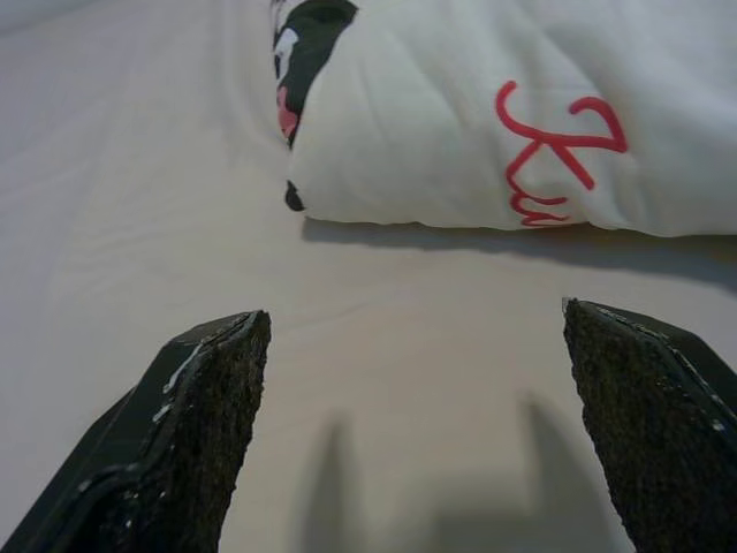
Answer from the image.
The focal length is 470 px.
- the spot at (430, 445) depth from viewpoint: 17.3 cm
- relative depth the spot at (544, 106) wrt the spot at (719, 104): 2.8 cm
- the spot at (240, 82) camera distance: 39.0 cm
